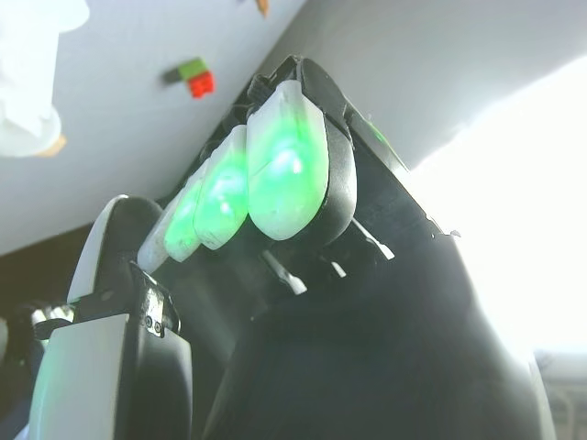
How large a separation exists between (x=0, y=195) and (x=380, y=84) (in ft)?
1.901

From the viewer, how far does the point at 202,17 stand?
312 mm

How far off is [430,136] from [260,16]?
0.360 meters

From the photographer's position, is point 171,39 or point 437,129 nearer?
point 171,39

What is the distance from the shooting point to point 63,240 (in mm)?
557

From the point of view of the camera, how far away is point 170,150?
1.741 feet

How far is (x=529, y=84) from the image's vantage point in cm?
46.4

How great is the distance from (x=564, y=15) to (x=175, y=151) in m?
0.637

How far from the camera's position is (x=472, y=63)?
0.473 m

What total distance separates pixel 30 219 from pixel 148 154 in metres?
0.197

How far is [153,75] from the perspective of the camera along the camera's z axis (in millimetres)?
344

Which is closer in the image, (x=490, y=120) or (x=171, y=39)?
(x=171, y=39)

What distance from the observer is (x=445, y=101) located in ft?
1.713

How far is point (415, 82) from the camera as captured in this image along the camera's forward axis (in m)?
0.518

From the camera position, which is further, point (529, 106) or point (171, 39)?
point (529, 106)

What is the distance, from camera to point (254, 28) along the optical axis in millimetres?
382

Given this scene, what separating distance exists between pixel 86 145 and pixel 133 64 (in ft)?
0.452

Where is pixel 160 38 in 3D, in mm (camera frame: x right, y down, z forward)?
(-154, -195, 304)

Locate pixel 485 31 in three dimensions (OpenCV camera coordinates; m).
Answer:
(0.262, -0.295, 0.439)

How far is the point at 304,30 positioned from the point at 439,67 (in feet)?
0.784

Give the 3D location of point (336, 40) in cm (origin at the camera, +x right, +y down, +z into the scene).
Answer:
(4.4, -32.3, 51.1)
